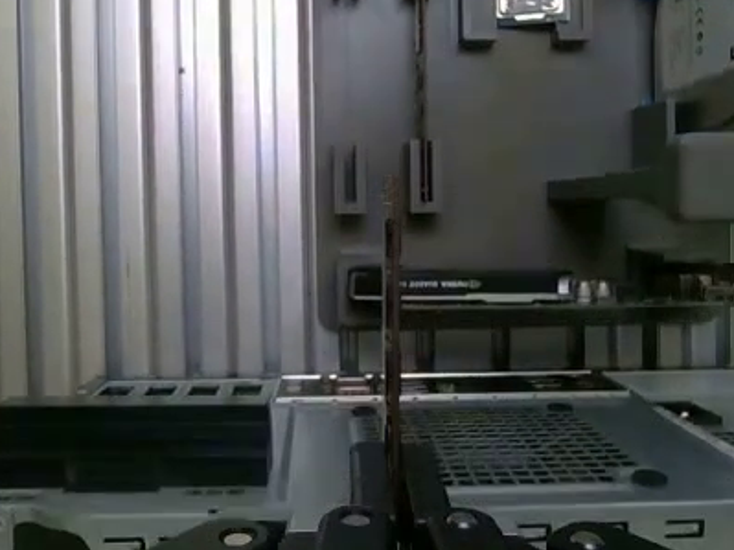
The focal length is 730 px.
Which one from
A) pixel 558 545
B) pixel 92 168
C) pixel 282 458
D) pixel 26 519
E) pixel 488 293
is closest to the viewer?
pixel 558 545

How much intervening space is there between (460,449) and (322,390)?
91 millimetres

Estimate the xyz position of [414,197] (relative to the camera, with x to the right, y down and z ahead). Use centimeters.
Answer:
(2.2, -3.6, 34.1)

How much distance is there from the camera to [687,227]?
37.4 cm

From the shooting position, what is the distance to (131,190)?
35.7 centimetres

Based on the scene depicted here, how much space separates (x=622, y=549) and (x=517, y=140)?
0.916 feet

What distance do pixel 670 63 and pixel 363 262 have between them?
0.173 m

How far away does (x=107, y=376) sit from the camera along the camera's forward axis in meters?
0.362

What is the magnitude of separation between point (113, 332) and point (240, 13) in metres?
0.171

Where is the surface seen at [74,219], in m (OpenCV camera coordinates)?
(-0.146, -0.027, 0.356)

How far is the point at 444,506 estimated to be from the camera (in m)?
0.123

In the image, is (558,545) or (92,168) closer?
(558,545)

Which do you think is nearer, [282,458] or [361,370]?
[282,458]

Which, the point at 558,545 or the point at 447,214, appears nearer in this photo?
the point at 558,545

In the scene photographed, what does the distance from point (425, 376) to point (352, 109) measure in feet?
0.450

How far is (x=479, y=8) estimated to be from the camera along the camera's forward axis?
348 mm

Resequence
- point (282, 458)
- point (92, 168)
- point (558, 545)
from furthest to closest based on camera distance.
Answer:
point (92, 168) > point (282, 458) > point (558, 545)

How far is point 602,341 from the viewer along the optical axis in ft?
1.253

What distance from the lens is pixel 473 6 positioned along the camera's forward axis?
34.8cm

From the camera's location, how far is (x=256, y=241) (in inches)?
14.29

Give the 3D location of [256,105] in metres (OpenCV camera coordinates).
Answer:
(-0.055, -0.085, 0.359)

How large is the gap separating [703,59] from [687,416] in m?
0.161

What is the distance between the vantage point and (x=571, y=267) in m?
0.370
